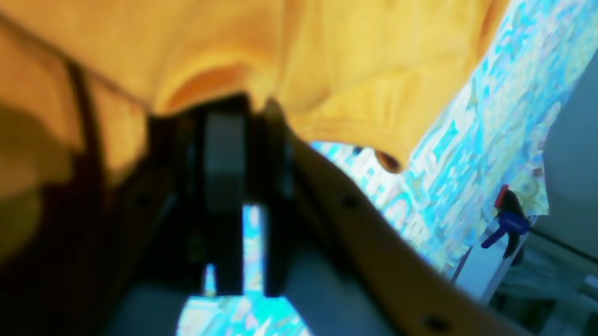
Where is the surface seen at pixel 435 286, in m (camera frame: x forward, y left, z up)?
(0.069, -0.019, -0.017)

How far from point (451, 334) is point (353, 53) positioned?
0.108 meters

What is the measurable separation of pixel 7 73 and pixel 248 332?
0.172m

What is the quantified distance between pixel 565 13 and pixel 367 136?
0.990 feet

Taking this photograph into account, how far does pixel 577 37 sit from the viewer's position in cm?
49.2

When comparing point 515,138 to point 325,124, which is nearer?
point 325,124

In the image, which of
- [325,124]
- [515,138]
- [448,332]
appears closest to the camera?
[448,332]

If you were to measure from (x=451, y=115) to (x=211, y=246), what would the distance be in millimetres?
229

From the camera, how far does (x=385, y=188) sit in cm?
26.1

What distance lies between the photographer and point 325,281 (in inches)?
3.23

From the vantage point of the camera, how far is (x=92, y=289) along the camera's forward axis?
0.204ft

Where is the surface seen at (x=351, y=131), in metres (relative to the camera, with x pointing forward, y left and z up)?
(0.172, -0.018, 0.013)

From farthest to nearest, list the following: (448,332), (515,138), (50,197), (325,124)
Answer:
(515,138)
(325,124)
(50,197)
(448,332)

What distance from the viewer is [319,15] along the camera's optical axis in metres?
0.129

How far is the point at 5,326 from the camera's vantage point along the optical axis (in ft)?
0.179

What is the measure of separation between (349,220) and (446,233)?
1.441 ft

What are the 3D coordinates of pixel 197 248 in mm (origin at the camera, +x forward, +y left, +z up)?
(95, 21, -17)

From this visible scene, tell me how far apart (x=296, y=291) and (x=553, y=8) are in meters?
0.343

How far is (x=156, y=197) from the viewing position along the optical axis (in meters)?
0.084

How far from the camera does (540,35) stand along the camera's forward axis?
36.5 cm

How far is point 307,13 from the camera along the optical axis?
12.4 cm

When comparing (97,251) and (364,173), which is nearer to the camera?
(97,251)

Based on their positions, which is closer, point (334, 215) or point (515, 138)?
point (334, 215)
